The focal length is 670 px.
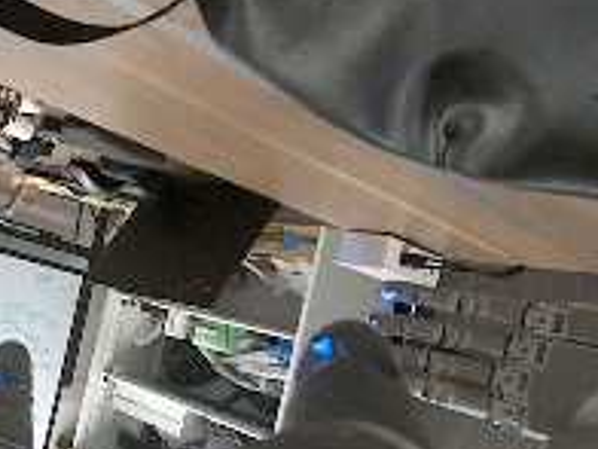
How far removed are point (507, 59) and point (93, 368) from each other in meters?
2.65

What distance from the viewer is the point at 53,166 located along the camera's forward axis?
3.931 ft

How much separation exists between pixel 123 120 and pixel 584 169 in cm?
51.3

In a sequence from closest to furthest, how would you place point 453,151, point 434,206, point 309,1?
point 309,1, point 453,151, point 434,206

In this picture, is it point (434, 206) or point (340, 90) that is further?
point (434, 206)

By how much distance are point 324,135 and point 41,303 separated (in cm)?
184.0

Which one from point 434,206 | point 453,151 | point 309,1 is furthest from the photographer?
point 434,206

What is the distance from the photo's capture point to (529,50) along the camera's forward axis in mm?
256

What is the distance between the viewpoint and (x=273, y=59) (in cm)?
25.7

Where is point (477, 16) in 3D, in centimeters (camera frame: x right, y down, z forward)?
(4.8, -5.8, 25.3)

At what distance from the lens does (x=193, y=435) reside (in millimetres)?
2563

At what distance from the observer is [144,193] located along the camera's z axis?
45.54 inches

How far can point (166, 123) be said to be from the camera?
27.15 inches

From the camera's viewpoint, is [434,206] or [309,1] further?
[434,206]

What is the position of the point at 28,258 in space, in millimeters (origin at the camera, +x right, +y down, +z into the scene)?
(-896, 93, 2212)

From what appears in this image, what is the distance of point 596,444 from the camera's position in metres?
0.54

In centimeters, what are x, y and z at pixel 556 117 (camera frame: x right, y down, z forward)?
(7.3, -2.9, 26.6)

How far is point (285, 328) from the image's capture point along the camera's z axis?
2.55m

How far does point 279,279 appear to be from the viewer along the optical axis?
274.8 cm

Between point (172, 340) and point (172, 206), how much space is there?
6.157 ft

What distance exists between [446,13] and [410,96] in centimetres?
3.4

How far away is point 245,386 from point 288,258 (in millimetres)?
473
